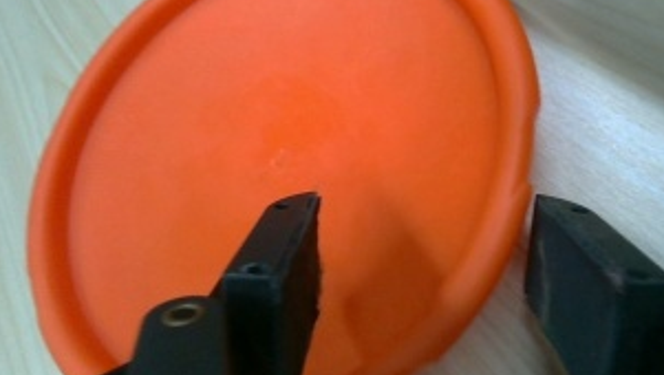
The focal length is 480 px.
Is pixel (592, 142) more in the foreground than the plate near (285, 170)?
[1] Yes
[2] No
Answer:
[1] Yes
